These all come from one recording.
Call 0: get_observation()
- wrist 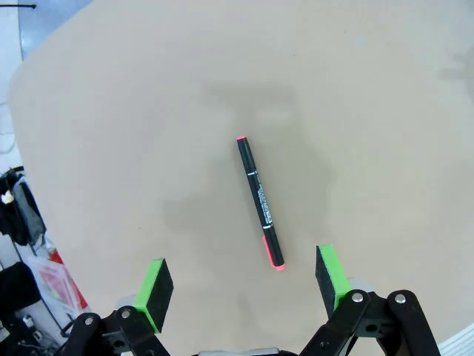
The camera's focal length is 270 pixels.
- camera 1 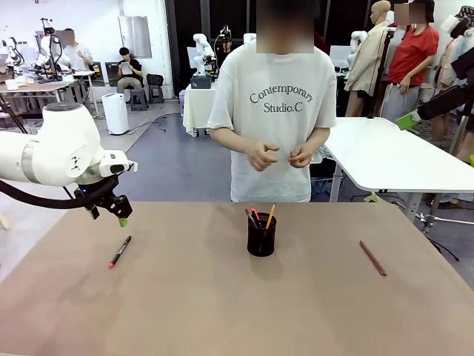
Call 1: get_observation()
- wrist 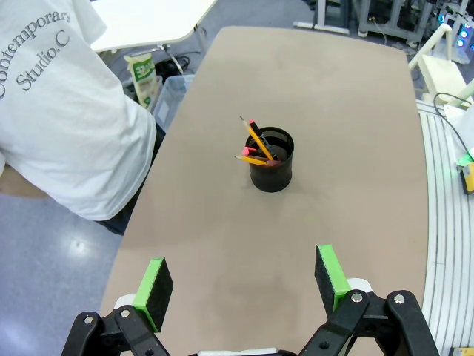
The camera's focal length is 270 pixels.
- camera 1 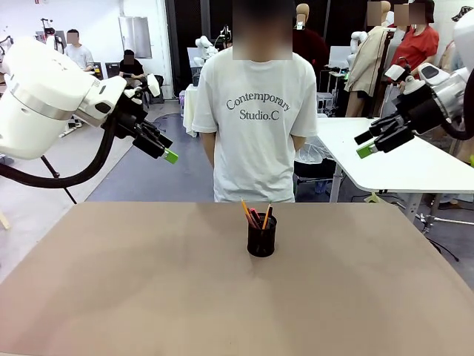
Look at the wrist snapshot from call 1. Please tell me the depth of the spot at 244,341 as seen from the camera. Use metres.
0.405
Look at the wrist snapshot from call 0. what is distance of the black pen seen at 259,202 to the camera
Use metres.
0.245
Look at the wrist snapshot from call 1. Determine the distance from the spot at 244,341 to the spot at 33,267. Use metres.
1.963
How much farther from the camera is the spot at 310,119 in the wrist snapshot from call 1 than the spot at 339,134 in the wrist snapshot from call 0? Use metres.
0.347
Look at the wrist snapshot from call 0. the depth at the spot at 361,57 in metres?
0.220
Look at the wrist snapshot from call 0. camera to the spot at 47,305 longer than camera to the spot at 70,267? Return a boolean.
True
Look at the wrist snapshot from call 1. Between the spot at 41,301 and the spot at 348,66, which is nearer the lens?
spot at 348,66
